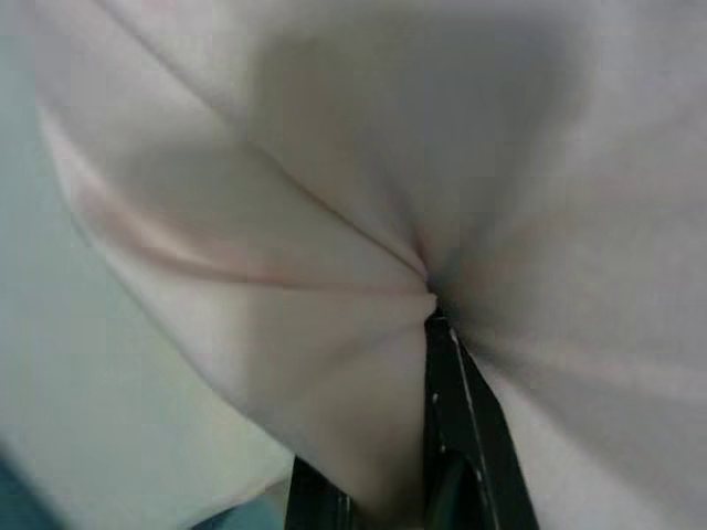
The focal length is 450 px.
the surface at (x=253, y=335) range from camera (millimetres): 72
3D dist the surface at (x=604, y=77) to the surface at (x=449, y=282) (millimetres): 45
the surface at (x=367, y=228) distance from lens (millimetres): 86
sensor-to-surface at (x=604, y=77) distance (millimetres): 67
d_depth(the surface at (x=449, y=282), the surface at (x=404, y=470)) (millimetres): 25
